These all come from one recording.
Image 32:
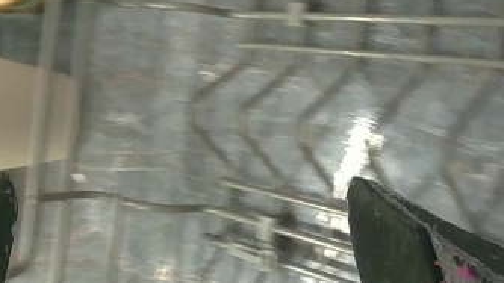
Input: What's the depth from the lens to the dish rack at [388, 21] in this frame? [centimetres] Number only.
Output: 25.6
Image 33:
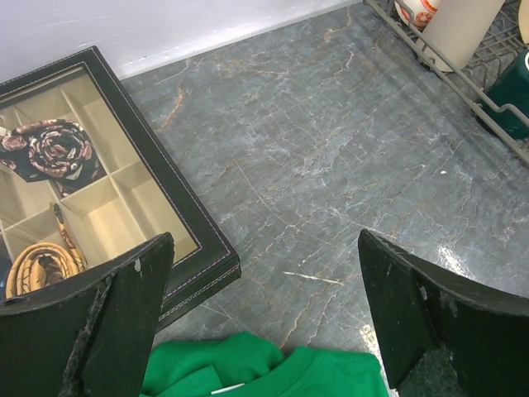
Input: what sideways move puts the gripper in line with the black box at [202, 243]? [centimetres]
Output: left 5.9
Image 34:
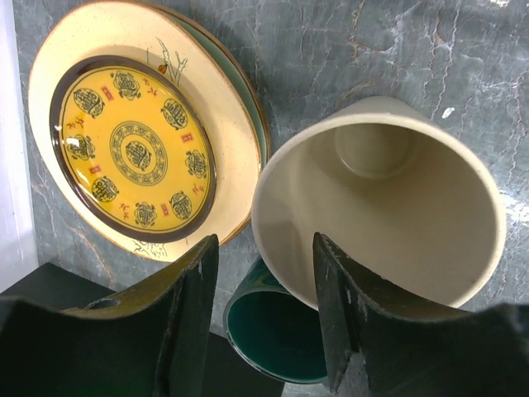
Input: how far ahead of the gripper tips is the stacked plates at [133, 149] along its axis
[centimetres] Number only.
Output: 11.9
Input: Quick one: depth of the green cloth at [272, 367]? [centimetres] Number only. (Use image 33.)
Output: 30.2
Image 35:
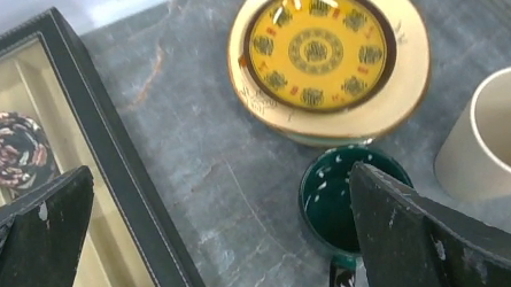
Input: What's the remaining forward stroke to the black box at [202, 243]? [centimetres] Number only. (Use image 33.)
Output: 7.9
